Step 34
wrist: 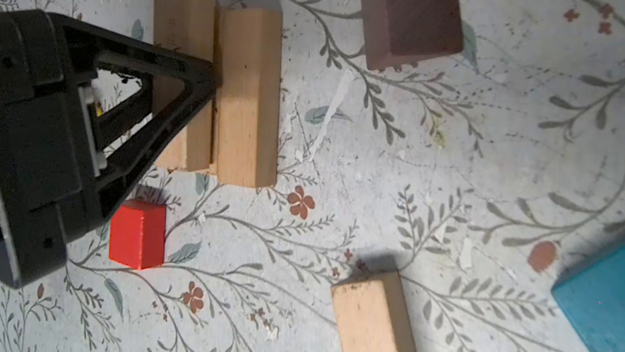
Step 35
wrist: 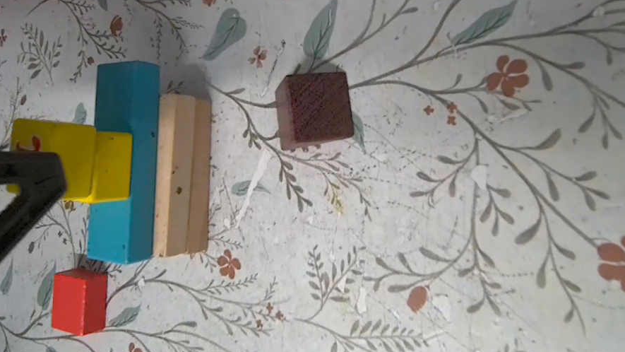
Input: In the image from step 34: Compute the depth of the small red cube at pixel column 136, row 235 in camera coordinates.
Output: The range from the camera to the small red cube at pixel column 136, row 235 is 253 mm.
